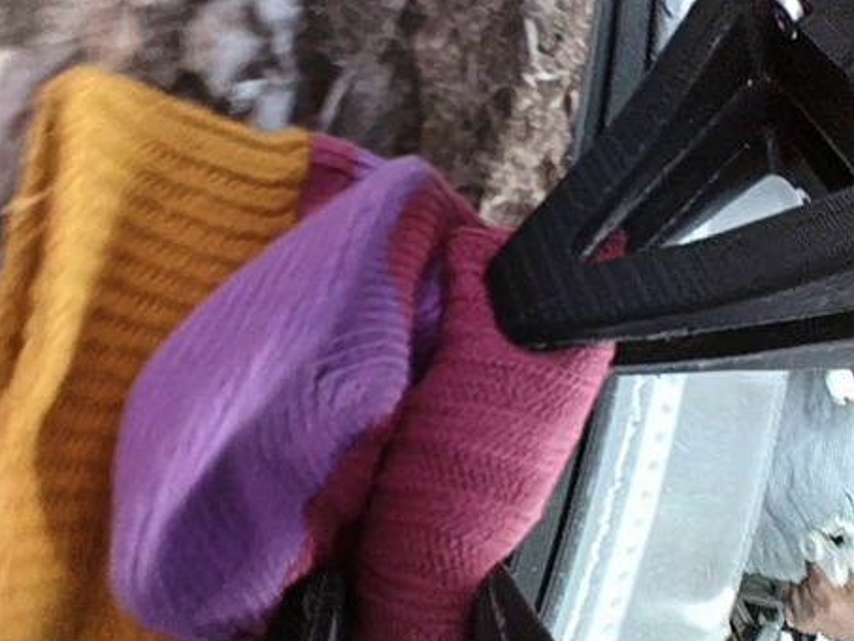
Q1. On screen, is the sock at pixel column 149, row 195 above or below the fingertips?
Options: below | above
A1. above

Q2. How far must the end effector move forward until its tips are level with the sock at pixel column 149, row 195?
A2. 0.010 m

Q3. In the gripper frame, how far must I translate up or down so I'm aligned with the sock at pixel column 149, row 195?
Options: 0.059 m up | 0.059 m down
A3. 0.059 m up

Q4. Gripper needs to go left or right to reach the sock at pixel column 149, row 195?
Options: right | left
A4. left

